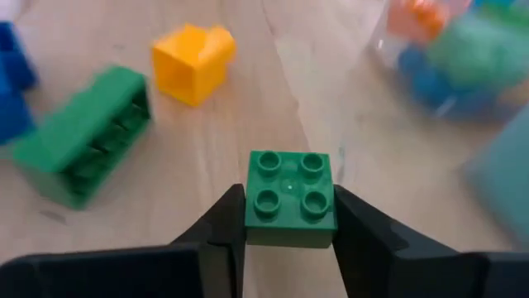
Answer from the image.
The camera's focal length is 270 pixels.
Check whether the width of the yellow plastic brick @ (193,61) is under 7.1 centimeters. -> yep
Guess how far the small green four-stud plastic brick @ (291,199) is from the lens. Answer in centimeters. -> 9.3 centimeters
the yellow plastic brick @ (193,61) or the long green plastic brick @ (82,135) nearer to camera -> the long green plastic brick
